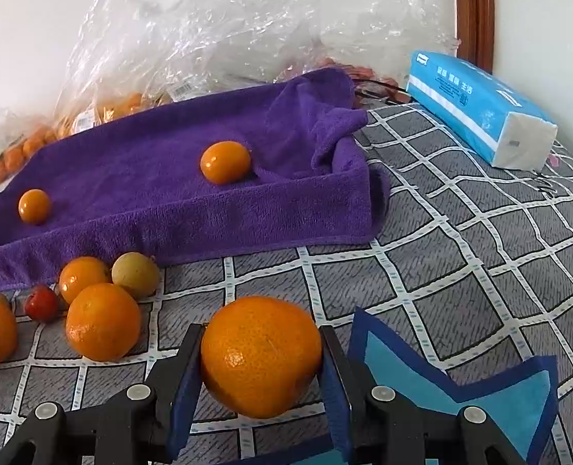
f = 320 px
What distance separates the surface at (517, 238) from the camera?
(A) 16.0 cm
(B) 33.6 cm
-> (A)
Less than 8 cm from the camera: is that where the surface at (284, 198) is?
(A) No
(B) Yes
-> (A)
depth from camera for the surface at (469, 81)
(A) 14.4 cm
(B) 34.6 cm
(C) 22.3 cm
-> (C)
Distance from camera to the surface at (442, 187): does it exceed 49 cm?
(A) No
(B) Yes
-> (A)
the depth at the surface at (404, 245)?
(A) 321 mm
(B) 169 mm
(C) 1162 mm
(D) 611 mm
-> (B)
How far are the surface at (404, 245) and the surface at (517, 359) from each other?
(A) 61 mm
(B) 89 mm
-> (B)
